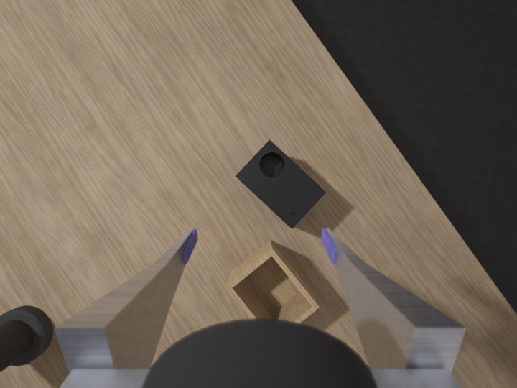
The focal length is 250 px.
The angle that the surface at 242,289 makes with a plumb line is 0 deg.
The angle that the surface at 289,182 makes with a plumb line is 90 deg.
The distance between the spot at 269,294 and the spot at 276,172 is 20.2 cm.
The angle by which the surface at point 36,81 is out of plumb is 90 deg.
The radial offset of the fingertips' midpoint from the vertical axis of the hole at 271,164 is 7.1 cm.
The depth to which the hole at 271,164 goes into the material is 2.7 cm.
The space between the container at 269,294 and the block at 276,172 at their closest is 3.8 cm.
